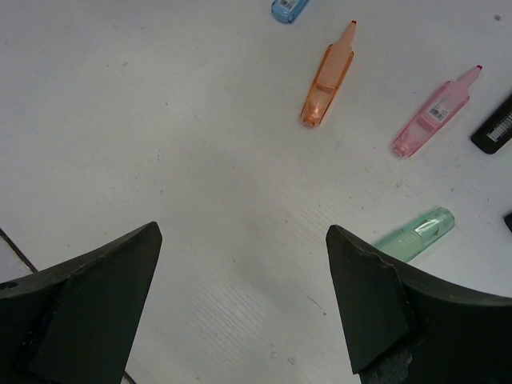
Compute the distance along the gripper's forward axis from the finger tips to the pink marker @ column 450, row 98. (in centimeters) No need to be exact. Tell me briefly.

The pink marker @ column 450, row 98: 17 cm.

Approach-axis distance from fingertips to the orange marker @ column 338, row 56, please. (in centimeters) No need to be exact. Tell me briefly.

Around 21 cm forward.

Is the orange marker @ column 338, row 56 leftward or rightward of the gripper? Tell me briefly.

The orange marker @ column 338, row 56? right.

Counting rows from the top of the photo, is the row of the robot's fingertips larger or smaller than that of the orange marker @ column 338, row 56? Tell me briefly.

The row number is larger for the robot's fingertips.

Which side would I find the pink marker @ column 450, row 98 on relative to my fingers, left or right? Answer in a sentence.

I'd say right.

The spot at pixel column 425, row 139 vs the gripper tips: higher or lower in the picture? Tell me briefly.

In the picture, the spot at pixel column 425, row 139 appears higher than the gripper tips.

